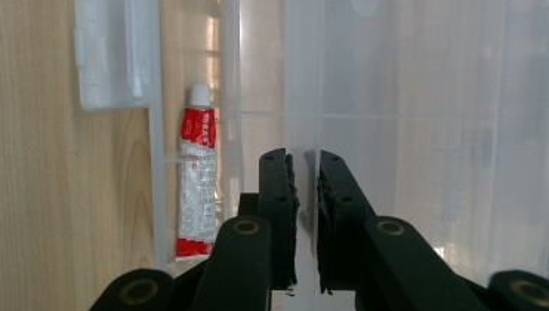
[INFO] distance camera to pixel column 468, row 117: 20.8 centimeters
[INFO] pixel column 111, row 175 depth estimate: 22.3 centimeters
[INFO] range to pixel column 238, row 110: 26.0 centimeters
[INFO] distance from camera to pixel column 418, row 113: 19.1 centimeters
[INFO] pixel column 418, row 113 / pixel column 437, row 191 distance: 5.4 centimeters
[INFO] depth reading for pixel column 437, row 191: 20.6 centimeters
[INFO] estimated depth of pixel column 19, row 224: 20.3 centimeters
